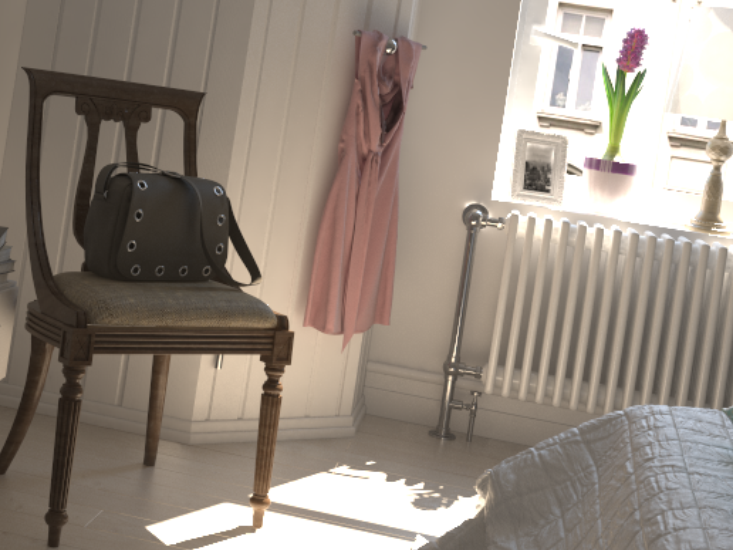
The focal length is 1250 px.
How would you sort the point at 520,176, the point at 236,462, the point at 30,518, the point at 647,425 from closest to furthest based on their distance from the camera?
the point at 647,425 → the point at 30,518 → the point at 236,462 → the point at 520,176

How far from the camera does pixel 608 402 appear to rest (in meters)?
3.62

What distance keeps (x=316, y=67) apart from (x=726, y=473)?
180 centimetres

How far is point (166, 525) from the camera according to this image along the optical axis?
2682mm

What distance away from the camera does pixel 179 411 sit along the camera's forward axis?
10.7 ft

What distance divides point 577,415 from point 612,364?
253 mm

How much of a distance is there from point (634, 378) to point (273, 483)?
1122mm

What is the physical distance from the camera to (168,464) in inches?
121

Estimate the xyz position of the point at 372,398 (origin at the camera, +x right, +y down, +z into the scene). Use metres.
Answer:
(0.02, 0.36, 3.85)

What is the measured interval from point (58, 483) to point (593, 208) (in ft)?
6.35

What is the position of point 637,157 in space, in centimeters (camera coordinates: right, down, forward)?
(84, -37, 394)

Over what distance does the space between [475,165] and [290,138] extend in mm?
707

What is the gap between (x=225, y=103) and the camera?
3157mm

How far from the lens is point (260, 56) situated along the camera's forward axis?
10.4 ft

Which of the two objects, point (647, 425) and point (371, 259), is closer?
point (647, 425)

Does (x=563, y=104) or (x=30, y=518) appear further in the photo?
(x=563, y=104)

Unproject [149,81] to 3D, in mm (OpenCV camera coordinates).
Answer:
(-558, -494, 3176)

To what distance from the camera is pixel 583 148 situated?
13.0ft

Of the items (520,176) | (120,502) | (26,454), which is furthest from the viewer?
(520,176)

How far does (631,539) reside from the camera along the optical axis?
1.65m

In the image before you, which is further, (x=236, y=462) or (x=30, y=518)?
(x=236, y=462)

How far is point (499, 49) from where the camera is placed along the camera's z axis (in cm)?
370

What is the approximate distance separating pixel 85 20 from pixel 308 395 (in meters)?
1.18
